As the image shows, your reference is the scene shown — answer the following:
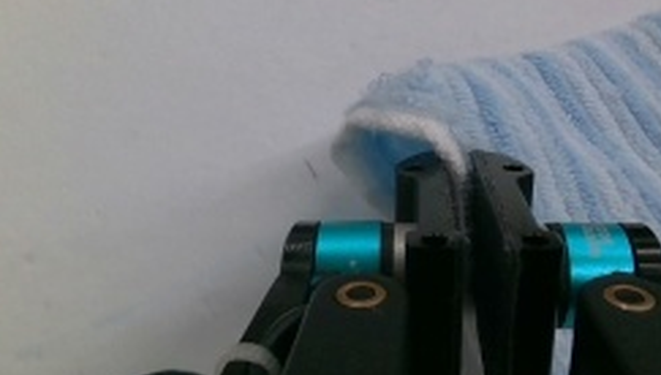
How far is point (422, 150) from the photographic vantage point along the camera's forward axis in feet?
0.35

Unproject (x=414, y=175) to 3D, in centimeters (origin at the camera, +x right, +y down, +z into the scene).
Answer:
(1.4, -0.2, 9.4)

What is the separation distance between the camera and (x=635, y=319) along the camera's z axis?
63 mm

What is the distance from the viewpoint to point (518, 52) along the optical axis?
170 mm

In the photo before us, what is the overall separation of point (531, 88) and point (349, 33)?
0.05m

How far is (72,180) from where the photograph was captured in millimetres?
133

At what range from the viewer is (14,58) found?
15.0cm

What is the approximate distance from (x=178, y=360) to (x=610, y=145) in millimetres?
116

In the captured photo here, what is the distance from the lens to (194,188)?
0.442ft

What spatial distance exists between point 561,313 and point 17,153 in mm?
117

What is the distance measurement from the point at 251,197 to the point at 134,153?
0.093ft

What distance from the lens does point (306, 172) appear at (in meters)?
0.14

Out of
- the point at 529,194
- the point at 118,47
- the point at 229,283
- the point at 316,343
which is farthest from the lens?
the point at 118,47

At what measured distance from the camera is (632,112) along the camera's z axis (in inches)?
6.20

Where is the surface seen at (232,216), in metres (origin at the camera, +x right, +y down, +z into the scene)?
(-0.021, 0.006, 0.132)

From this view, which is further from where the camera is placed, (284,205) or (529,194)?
(284,205)

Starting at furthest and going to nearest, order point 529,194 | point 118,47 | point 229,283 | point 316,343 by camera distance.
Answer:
point 118,47
point 229,283
point 529,194
point 316,343

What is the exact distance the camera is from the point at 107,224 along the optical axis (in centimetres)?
12.8

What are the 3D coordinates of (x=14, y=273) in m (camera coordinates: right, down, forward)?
(-0.060, 0.016, 0.121)

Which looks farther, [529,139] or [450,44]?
[450,44]

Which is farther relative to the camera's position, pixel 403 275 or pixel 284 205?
pixel 284 205
